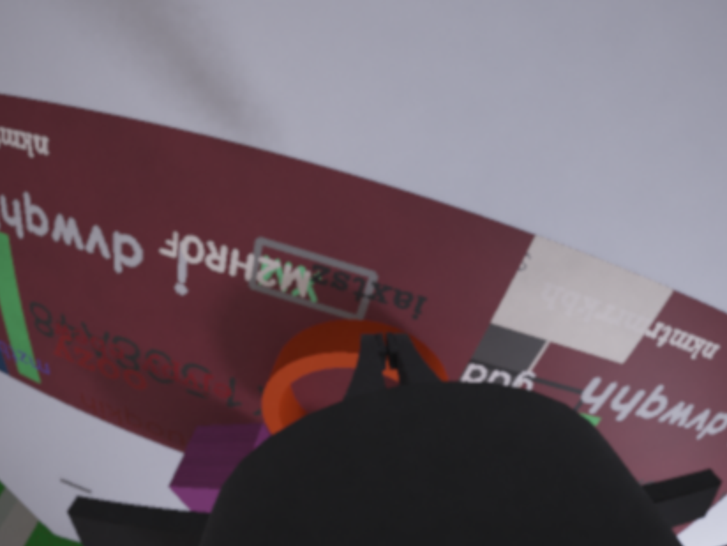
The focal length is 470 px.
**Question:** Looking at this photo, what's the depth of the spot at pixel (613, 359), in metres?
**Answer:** 0.212 m.

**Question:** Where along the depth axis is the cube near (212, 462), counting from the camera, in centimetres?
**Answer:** 24.8 cm.

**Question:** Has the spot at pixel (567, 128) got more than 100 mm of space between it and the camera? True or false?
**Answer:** True.

